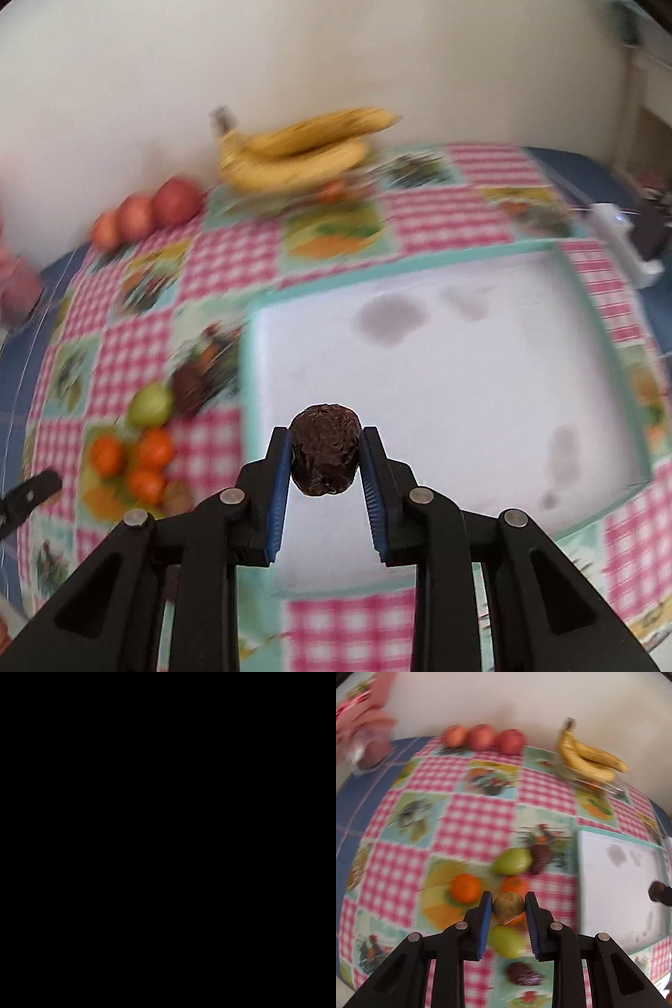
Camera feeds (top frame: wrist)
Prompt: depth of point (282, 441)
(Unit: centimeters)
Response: Roughly 10 cm.

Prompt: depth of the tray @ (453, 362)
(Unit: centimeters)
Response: Roughly 23 cm.

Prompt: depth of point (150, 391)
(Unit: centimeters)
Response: Roughly 23 cm.

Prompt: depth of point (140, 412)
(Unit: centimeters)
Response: Roughly 23 cm.

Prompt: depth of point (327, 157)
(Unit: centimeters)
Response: Roughly 31 cm.

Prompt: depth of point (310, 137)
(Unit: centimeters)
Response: Roughly 31 cm.

